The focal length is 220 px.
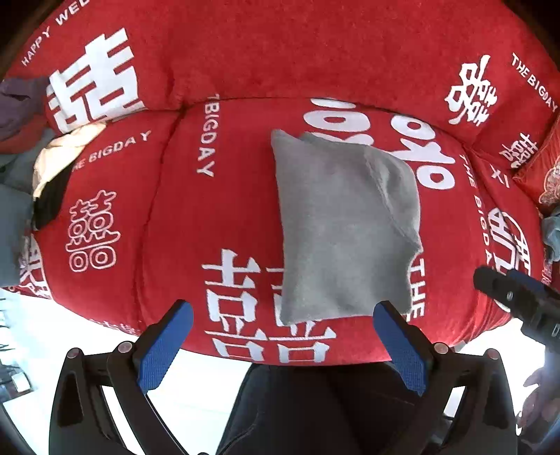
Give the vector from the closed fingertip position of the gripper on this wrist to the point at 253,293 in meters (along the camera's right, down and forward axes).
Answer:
(-0.043, 0.050, 0.195)

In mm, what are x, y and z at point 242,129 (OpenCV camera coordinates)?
(-78, -215, 386)

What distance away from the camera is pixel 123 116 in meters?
0.384

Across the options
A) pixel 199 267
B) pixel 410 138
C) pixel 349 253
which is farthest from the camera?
pixel 410 138

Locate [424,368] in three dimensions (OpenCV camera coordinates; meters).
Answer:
(0.055, 0.050, 0.059)

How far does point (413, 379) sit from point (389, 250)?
0.812 feet

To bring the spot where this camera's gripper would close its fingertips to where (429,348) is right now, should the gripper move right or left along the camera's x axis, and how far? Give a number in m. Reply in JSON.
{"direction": "right", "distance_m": 0.062}

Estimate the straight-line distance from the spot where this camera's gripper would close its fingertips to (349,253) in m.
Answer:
0.176

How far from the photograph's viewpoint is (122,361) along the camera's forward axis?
61mm

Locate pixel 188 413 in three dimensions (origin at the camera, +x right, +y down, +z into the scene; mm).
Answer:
(-504, 946, 796)

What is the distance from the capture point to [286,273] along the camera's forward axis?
275 mm

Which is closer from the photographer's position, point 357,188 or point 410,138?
point 357,188

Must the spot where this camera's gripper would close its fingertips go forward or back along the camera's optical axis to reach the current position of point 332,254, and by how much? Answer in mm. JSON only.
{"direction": "forward", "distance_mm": 145}

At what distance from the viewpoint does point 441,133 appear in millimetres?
407

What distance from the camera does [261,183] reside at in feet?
1.171

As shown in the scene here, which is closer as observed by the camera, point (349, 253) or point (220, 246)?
point (349, 253)

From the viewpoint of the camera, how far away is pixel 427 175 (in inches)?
14.47

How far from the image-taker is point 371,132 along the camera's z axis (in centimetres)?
38.7

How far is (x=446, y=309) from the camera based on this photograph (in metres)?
0.321

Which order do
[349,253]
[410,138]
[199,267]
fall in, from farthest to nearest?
1. [410,138]
2. [199,267]
3. [349,253]

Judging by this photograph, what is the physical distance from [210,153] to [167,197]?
11.7 cm

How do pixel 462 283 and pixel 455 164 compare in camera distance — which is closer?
pixel 462 283

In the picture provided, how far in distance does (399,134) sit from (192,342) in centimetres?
60.3

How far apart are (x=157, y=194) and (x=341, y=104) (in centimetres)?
43.5

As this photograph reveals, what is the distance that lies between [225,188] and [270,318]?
8.96 inches

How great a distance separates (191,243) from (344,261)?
244 millimetres

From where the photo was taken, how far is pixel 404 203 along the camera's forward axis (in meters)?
0.299
